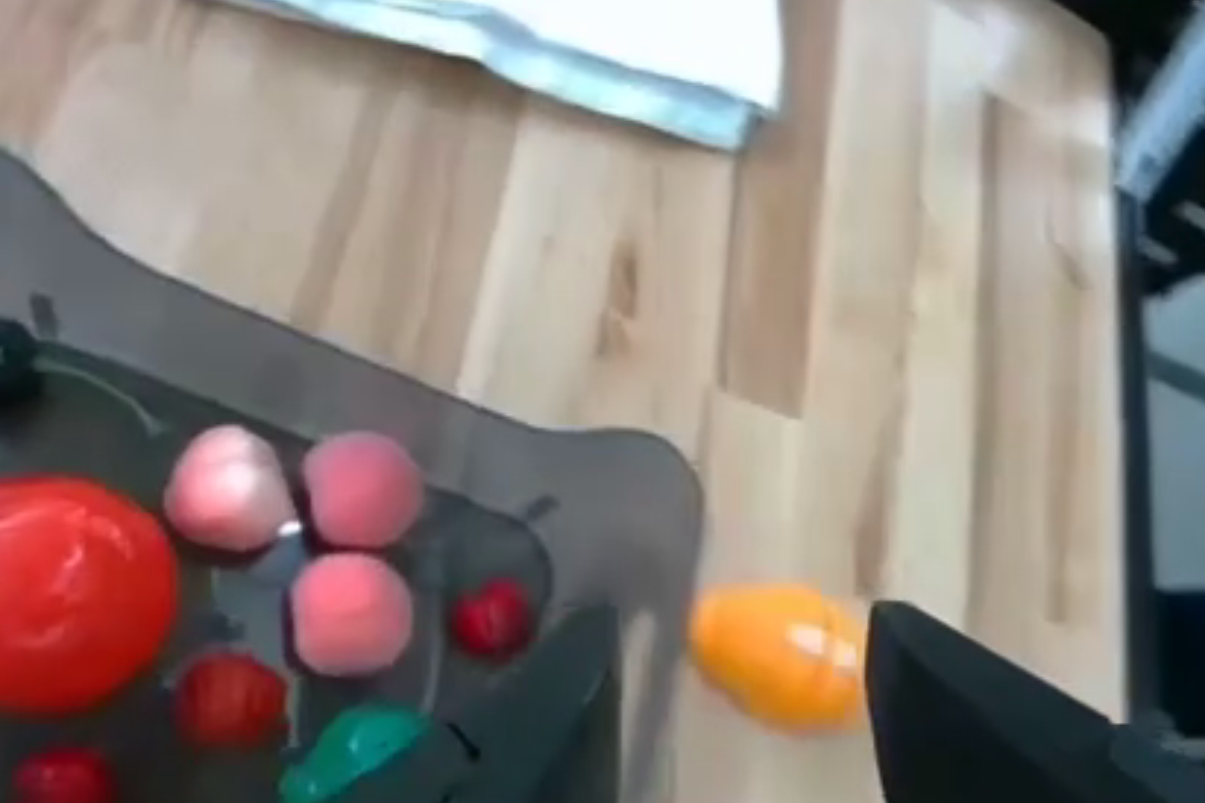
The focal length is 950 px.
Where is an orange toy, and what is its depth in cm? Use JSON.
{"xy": [775, 637], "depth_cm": 31.2}
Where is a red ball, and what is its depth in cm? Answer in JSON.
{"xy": [39, 575], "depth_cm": 20.5}
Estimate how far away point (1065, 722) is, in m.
0.075
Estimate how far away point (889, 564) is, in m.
0.375
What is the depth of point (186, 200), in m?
0.287
